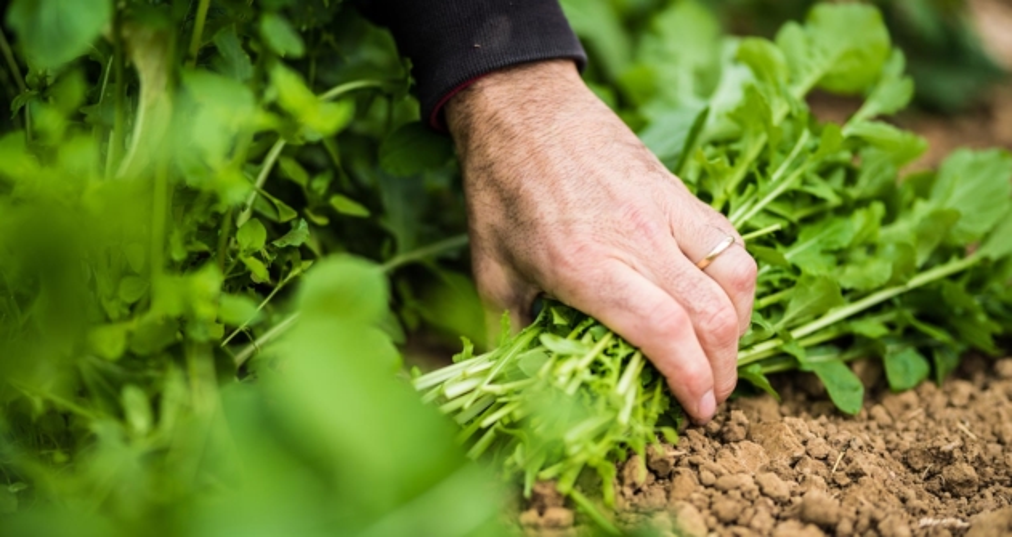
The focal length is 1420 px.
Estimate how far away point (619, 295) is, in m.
0.624
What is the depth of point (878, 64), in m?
0.816
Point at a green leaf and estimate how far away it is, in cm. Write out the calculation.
Location: (344, 290)
Opposite edges: (299, 289), (387, 292)
Apparent size = √((387 - 299)² + (292 - 289)²) = 88 px
True size ≈ 3.3 cm
Depth = focal length · true size / apparent size = 1420 · 3.3 / 88 = 53.2 cm
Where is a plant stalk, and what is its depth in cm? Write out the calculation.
Location: (857, 306)
Opposite edges: (738, 361), (975, 255)
Apparent size = √((975 - 738)² + (361 - 255)²) = 260 px
True size ≈ 13.6 cm
Depth = focal length · true size / apparent size = 1420 · 13.6 / 260 = 74.3 cm
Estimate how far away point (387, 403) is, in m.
0.519
